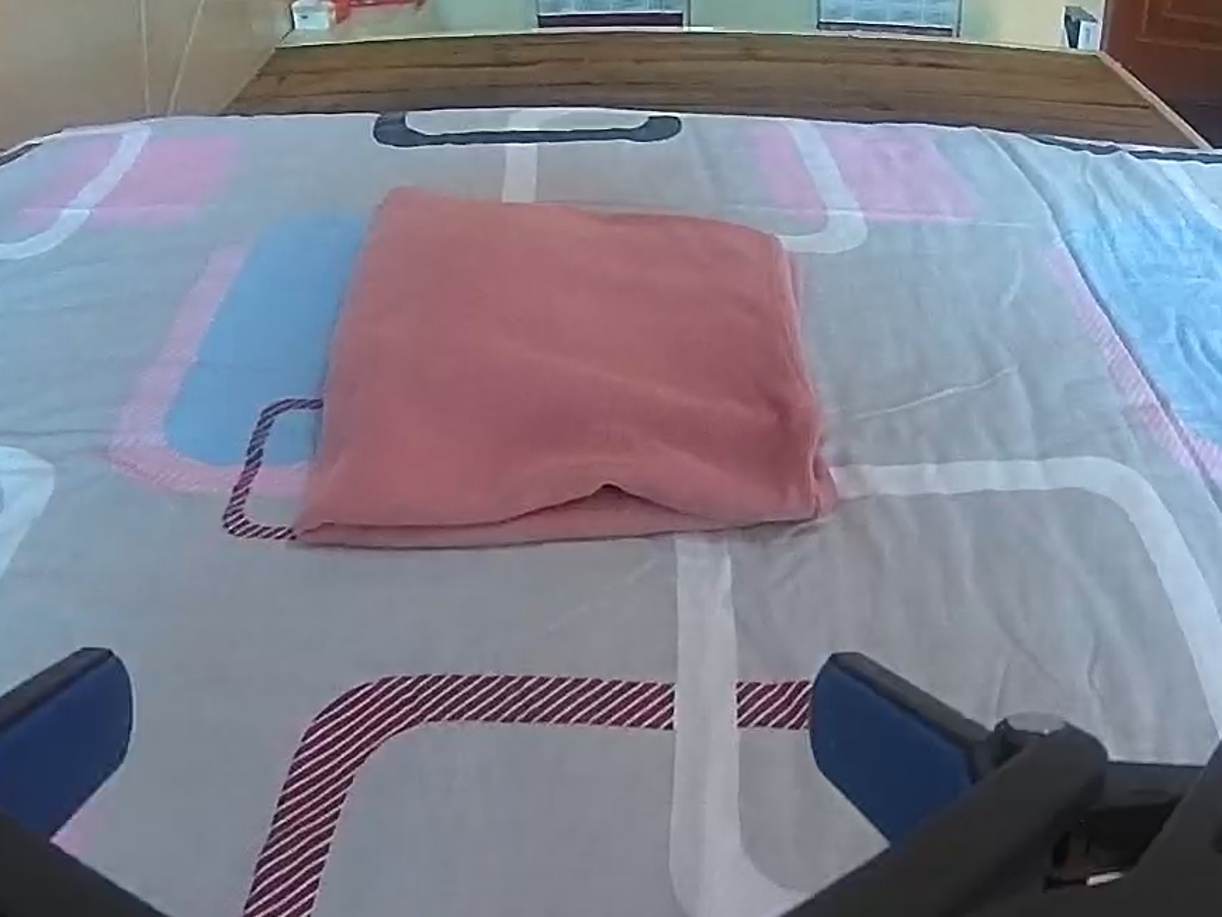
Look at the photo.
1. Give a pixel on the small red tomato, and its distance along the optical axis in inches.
Not in frame.
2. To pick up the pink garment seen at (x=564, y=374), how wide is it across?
10.0 inches.
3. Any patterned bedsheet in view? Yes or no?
Yes.
